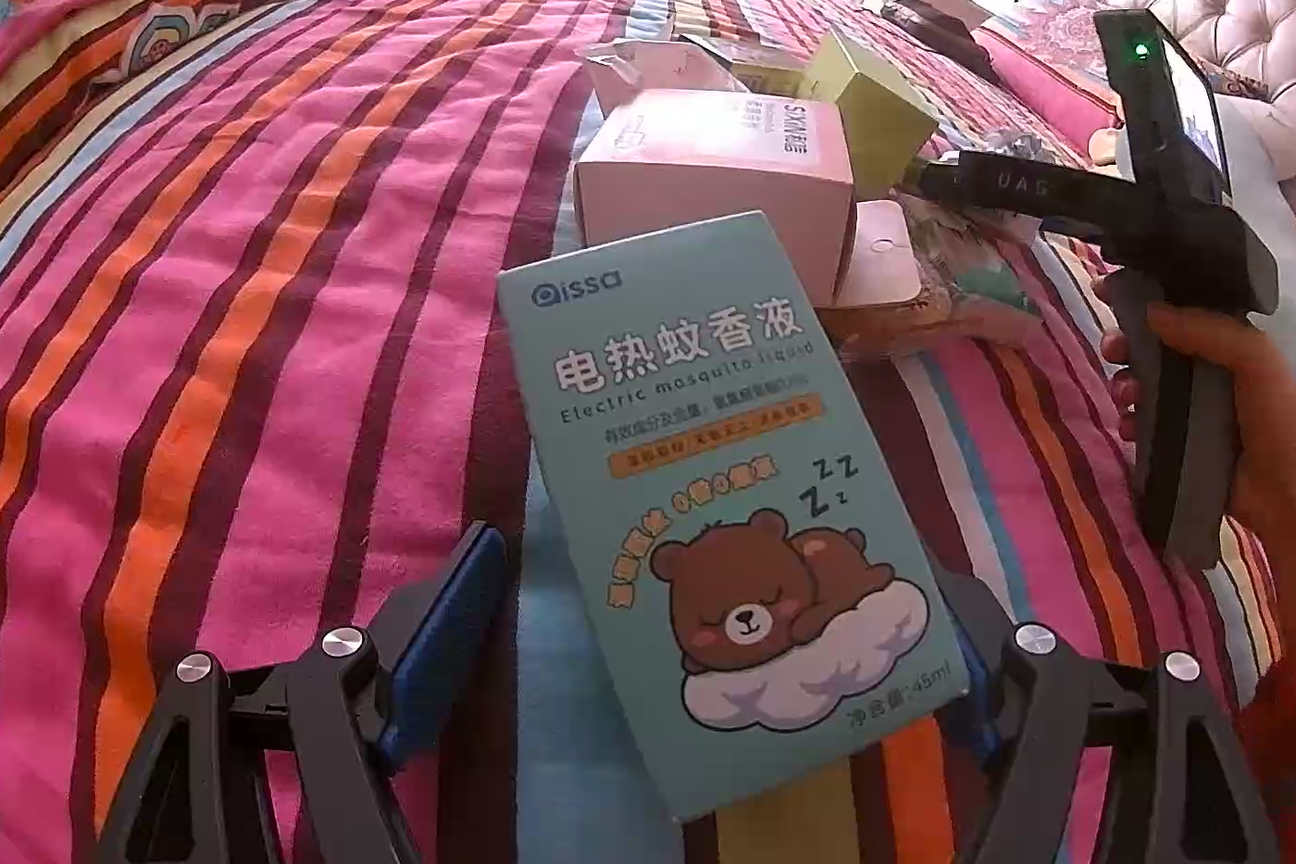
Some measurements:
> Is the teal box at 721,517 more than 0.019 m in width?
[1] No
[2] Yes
2
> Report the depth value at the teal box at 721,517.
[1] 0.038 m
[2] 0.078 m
2
